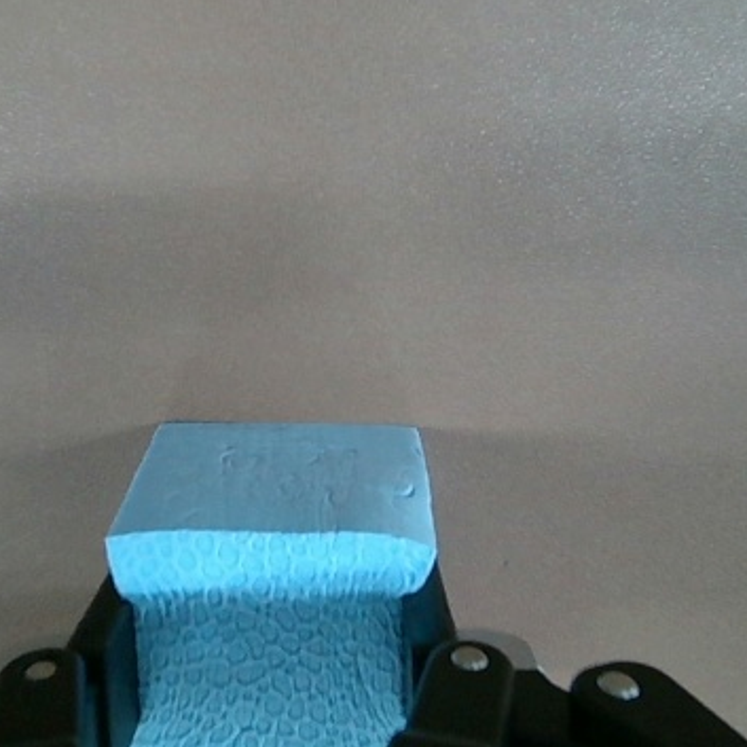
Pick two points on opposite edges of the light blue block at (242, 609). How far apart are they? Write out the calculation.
Actual size ≈ 4.4 cm
Endpoints: (136, 609), (398, 609)
Apparent size = 398 - 136 = 262 px
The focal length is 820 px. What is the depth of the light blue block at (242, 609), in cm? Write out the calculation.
Distance = focal length × actual size / apparent size = 820 × 4.4 / 262 = 13.8 cm
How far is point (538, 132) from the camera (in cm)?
18.2
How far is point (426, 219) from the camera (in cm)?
18.5
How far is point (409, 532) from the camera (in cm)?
14.1
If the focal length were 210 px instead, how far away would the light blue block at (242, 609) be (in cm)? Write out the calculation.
Distance = focal length × actual size / apparent size = 210 × 4.4 / 262 = 3.5 cm
